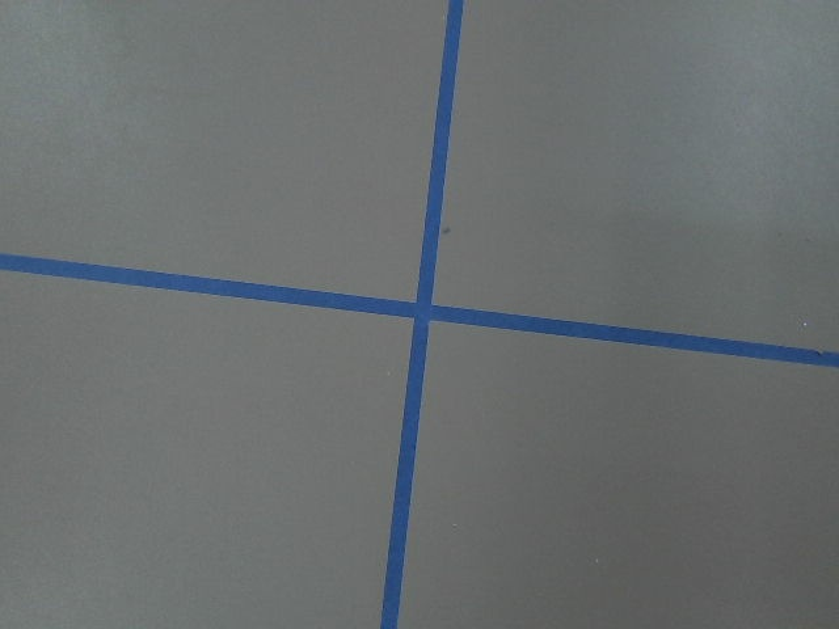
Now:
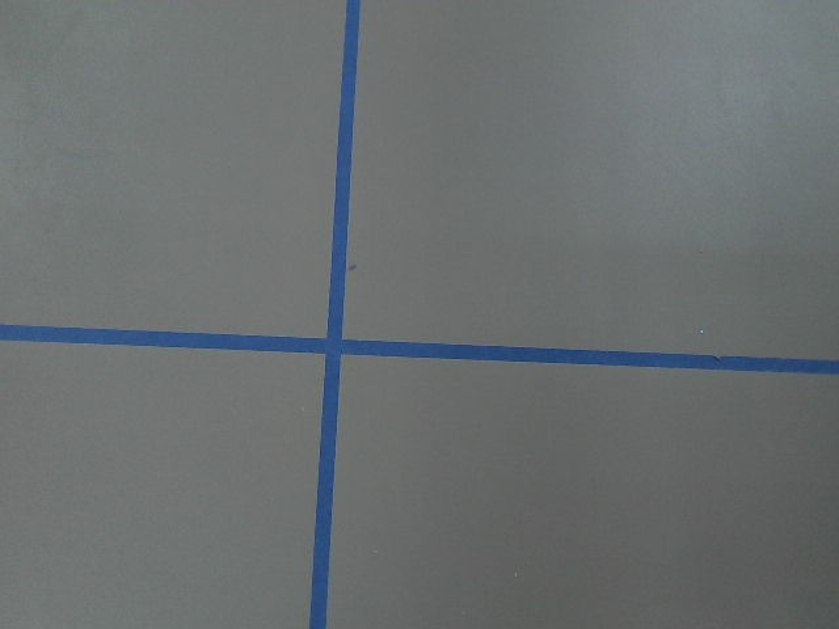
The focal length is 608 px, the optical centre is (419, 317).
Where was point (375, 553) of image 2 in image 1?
[453, 526]
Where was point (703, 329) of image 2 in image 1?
[807, 322]
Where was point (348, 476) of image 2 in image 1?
[430, 445]
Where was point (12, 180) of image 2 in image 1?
[103, 115]
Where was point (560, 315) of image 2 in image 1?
[659, 296]
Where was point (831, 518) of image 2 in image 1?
out of view
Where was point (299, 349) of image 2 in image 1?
[387, 311]
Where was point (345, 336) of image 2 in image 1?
[435, 301]
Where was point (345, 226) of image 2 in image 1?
[441, 187]
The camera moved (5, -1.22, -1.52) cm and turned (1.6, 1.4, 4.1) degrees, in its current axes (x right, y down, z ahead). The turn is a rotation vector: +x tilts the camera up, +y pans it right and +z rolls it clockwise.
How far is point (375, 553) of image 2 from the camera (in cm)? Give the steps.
In image 1: (453, 526)
Lens distortion: small
Without the rotation = (453, 526) rotated by (-1.6, -1.4, -4.1) degrees = (454, 542)
Disparity in x = 454 − 375 = 79 px
Pixels from centre = 454 − 419 = 35 px
Depth = (focal length × move right − pixels from centre × move ahead) / disparity = (608 × 5 − 35 × (-1.52)) / 79 = (3040 − (-53.2)) / 79 = 3093.2 / 79 = 39.2 cm
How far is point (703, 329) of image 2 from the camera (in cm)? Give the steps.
In image 1: (807, 322)
Lens distortion: small
Without the rotation = (807, 322) rotated by (-1.6, -1.4, -4.1) degrees = (786, 312)
Disparity in x = 786 − 703 = 83 px
Pixels from centre = 786 − 419 = 367 px
Depth = (focal length × move right − pixels from centre × move ahead) / disparity = (608 × 5 − 367 × (-1.52)) / 83 = (3040 − (-557.84)) / 83 = 3597.84 / 83 = 43.3 cm
